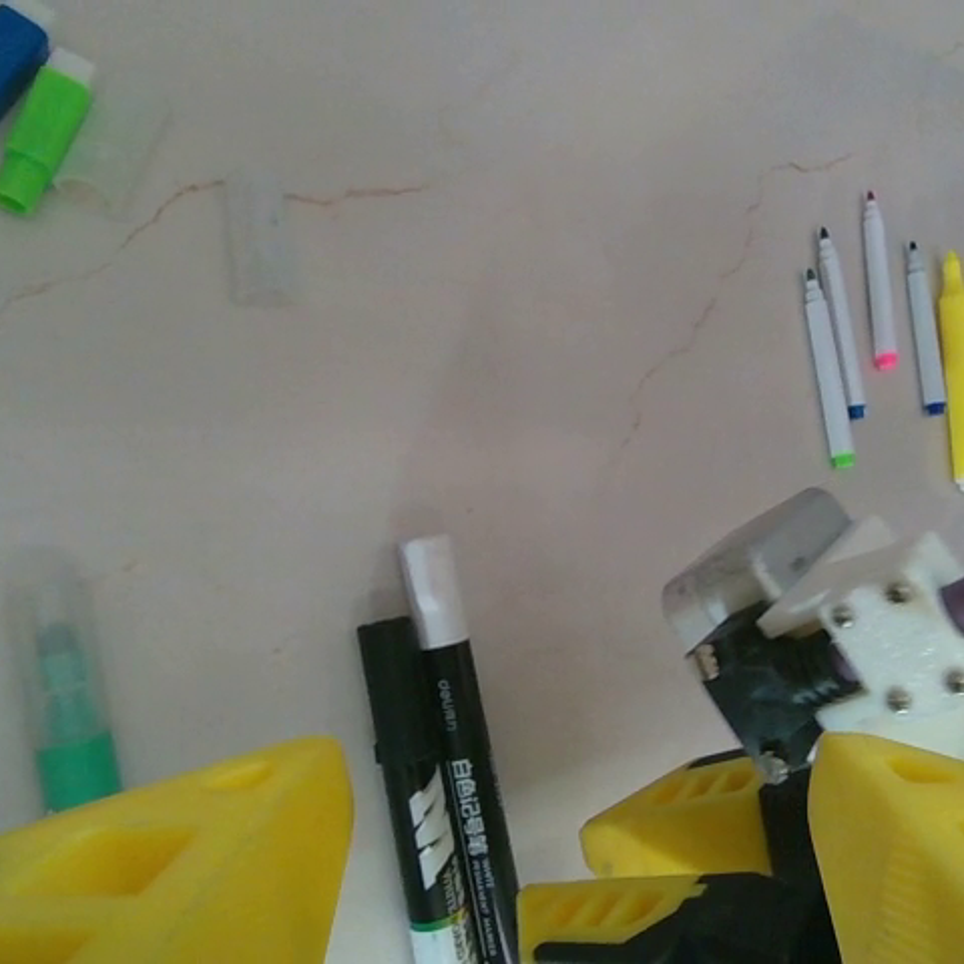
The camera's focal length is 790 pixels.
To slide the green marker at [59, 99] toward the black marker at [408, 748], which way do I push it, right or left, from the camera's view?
right

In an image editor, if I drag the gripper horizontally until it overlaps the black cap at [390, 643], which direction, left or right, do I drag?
left

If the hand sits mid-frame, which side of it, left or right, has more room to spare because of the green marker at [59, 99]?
right

